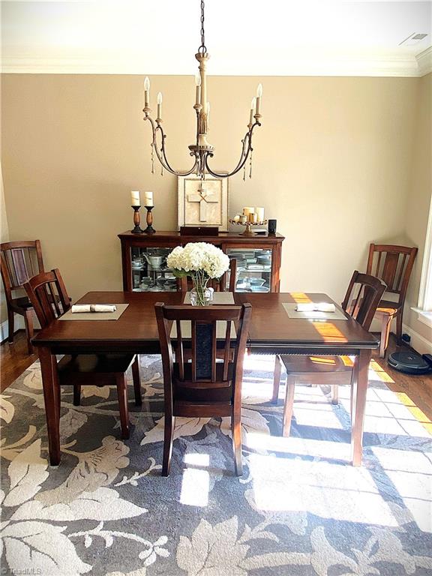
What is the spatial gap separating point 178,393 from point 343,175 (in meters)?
2.79

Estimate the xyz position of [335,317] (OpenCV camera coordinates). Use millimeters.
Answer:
(697, 173, 2234)

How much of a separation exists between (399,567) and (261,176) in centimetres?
313

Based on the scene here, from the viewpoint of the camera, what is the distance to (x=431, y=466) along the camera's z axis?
207cm

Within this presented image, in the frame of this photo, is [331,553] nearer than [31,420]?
Yes

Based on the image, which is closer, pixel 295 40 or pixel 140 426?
pixel 140 426

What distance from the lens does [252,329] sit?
2010 mm

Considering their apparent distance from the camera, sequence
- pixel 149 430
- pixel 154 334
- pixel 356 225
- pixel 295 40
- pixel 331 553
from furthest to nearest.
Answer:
1. pixel 356 225
2. pixel 295 40
3. pixel 149 430
4. pixel 154 334
5. pixel 331 553

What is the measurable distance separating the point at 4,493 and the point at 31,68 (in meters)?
3.48

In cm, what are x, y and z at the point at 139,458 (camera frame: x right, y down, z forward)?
(-42, 93, 210)

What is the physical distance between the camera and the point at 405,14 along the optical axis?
2.64m

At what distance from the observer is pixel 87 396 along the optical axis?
275cm

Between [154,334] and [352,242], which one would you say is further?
[352,242]

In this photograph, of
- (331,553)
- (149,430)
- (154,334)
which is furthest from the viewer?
(149,430)

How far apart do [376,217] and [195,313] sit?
2828mm

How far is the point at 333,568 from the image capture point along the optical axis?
1.49 metres

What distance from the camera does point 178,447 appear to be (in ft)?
7.18

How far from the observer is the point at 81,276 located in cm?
391

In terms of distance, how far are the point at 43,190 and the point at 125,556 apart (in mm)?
3281

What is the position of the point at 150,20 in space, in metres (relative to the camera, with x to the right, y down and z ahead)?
(-0.48, -1.97, 2.82)

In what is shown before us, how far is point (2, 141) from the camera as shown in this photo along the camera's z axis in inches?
144

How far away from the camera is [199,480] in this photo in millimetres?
1941

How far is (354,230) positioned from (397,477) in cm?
244
